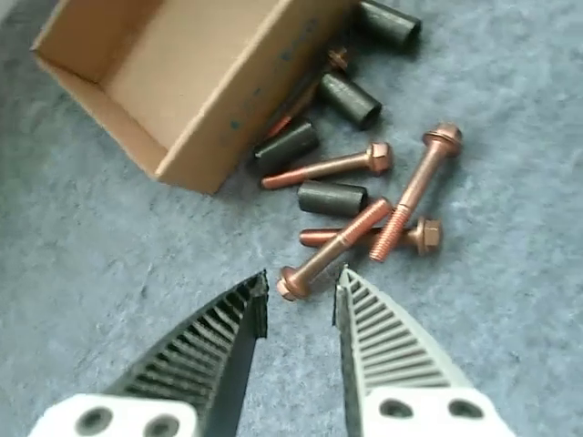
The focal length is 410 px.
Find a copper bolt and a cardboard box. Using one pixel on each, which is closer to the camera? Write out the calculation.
Copper bolt: pixel (442, 141), depth ≈ 19.6 cm
Cardboard box: pixel (183, 79), depth ≈ 28.1 cm
Depths: 19.6 < 28.1
Closer: copper bolt
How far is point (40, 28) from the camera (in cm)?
35.3
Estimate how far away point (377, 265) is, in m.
0.217
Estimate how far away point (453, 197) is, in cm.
20.5
